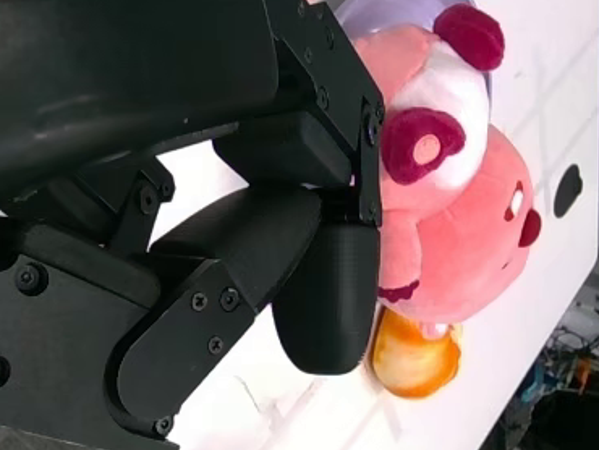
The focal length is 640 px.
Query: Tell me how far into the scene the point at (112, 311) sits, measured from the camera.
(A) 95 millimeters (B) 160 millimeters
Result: A
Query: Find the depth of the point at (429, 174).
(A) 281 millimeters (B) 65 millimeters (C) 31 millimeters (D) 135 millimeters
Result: A
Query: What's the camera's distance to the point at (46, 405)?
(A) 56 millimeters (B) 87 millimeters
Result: B
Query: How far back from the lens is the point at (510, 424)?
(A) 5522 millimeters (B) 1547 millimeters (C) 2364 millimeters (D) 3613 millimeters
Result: B
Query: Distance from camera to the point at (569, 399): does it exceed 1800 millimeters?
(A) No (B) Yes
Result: B
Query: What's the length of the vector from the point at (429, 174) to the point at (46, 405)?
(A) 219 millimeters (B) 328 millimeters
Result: A
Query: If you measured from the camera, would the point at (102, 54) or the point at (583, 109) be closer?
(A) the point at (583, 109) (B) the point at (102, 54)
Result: B
